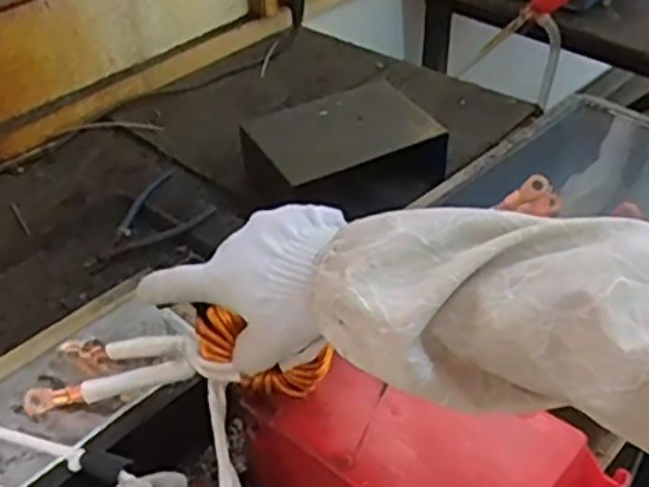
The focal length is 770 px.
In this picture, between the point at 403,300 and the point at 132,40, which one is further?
the point at 132,40

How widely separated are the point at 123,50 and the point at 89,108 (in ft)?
0.33

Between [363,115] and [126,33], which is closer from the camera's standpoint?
[363,115]

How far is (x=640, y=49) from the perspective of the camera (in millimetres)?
1246

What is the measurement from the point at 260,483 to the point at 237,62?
0.77 metres

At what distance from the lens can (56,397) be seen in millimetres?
576

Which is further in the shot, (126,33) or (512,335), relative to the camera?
(126,33)

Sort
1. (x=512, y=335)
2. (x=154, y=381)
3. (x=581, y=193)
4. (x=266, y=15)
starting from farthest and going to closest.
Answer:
(x=266, y=15) > (x=581, y=193) > (x=154, y=381) > (x=512, y=335)

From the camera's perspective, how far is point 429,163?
91.2 centimetres

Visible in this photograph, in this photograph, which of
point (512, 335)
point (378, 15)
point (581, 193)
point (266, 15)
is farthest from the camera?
point (378, 15)

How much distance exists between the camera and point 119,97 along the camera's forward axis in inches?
44.16

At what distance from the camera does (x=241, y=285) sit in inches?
17.88

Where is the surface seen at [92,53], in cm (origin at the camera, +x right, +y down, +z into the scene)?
(-32.5, -26.6, 107.7)

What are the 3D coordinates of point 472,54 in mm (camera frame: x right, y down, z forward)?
(298, -380, 1556)

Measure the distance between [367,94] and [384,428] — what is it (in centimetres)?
49.5

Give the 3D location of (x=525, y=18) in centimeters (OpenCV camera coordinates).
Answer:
(33.2, -37.3, 128.3)

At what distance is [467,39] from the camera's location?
152.0 centimetres

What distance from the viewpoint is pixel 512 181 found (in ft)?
3.39

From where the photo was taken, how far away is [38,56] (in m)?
1.01

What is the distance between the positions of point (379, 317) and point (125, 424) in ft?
0.91

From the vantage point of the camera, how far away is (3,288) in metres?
0.80

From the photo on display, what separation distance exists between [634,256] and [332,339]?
0.519 feet

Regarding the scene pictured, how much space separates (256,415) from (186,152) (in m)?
0.56
